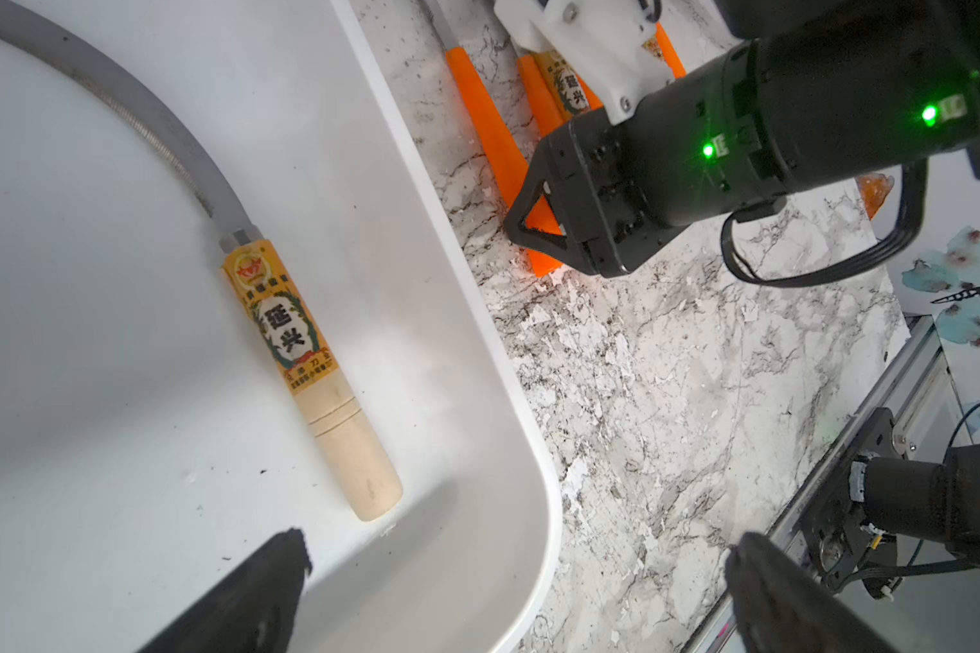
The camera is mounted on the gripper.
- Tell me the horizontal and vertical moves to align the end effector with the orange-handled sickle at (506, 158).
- 0.1 cm to the left and 4.2 cm up
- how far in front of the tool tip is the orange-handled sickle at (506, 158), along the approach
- Around 22.2 cm
